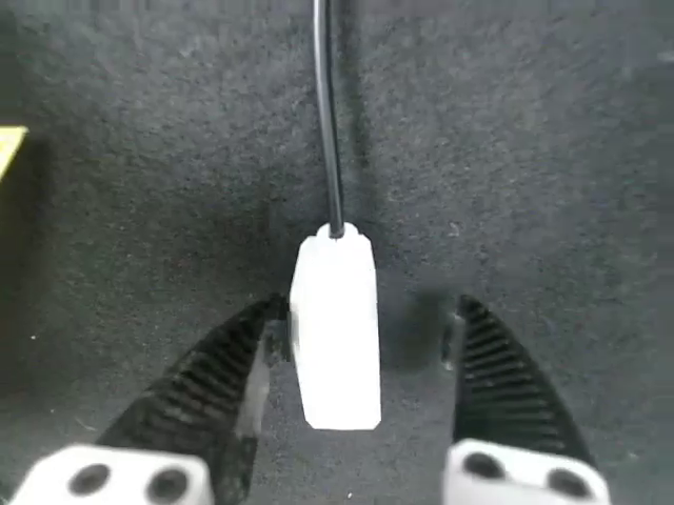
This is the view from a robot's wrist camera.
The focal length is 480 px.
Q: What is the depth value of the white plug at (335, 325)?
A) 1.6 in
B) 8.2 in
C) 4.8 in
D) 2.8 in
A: C
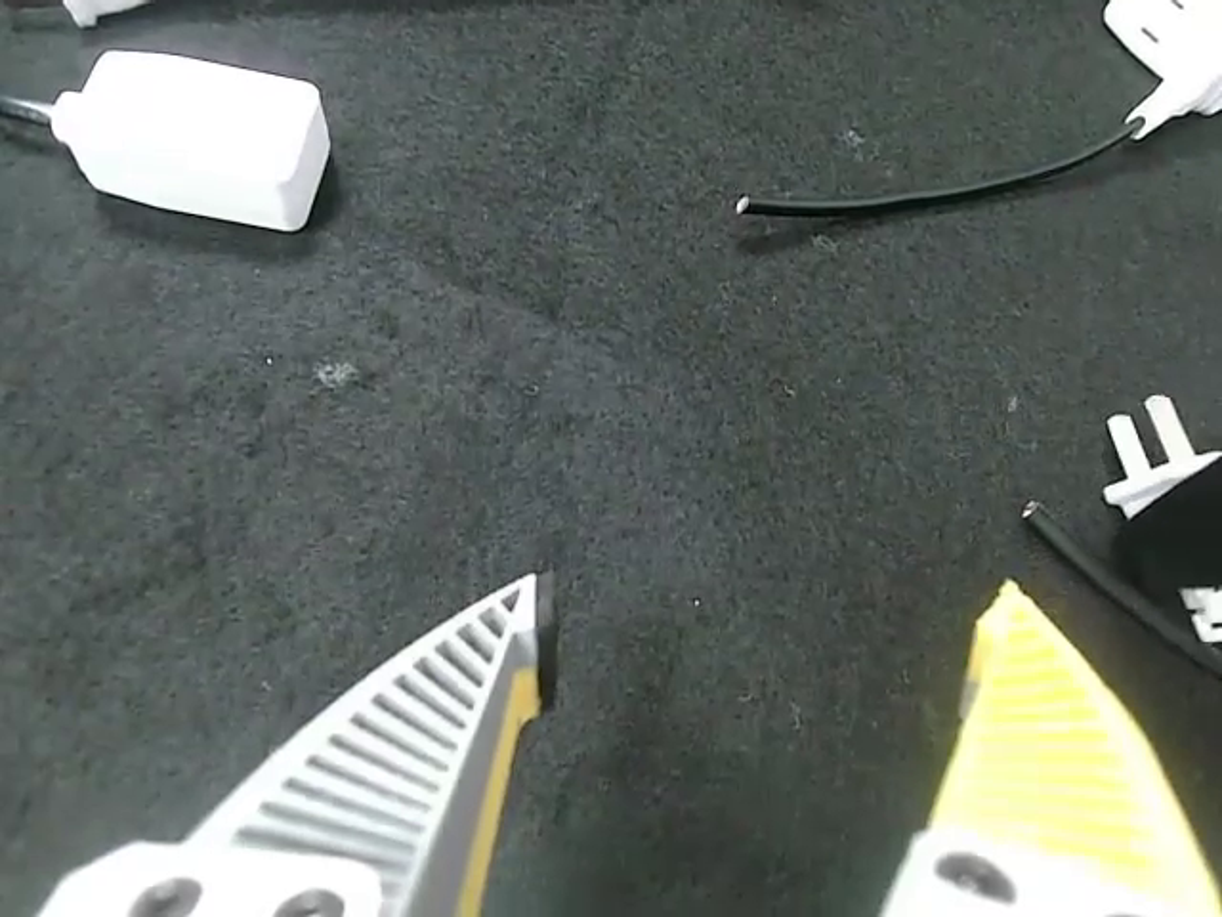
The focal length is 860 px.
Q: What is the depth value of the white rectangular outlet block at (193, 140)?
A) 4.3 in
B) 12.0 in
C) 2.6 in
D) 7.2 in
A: D
